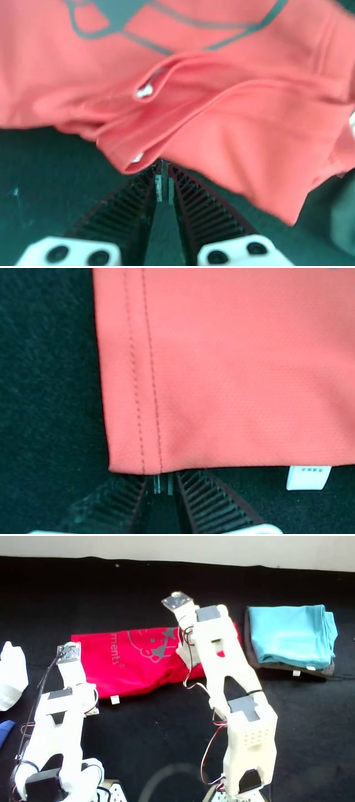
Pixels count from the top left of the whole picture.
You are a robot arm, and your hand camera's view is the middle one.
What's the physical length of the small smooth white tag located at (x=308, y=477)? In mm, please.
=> 17
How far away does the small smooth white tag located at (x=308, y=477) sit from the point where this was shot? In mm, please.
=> 116
